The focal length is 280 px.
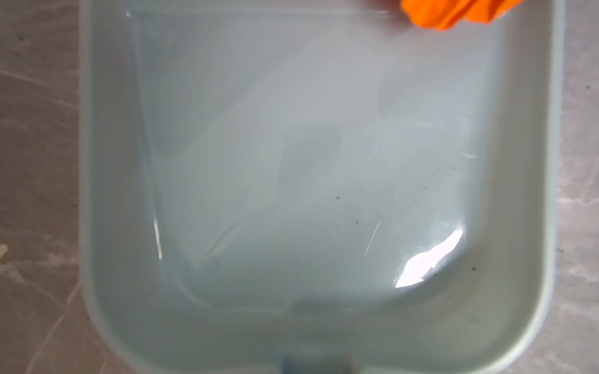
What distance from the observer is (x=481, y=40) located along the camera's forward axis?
8.7 centimetres

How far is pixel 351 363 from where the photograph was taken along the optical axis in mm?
72

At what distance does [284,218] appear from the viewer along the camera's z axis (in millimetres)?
95

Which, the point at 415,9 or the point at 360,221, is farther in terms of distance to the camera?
the point at 360,221

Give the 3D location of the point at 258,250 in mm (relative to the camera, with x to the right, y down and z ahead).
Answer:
(-14, 20, 96)

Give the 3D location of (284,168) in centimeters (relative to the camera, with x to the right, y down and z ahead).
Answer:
(-0.5, -0.5, 9.4)

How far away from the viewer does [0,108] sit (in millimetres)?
104

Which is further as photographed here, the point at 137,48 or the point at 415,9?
the point at 137,48

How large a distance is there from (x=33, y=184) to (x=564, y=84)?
18.0 centimetres

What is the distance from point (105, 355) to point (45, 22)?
0.112 metres

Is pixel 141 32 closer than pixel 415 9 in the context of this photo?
No

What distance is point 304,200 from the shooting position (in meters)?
0.094

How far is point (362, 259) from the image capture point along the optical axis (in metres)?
0.094

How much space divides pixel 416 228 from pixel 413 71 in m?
0.047

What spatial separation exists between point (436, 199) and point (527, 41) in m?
0.052

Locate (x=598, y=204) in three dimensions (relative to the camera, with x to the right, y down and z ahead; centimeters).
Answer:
(10.1, 0.6, 8.9)

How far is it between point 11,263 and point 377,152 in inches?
5.46

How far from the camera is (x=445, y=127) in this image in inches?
3.50

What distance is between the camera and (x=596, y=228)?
0.090m

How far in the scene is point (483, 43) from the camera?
0.087m
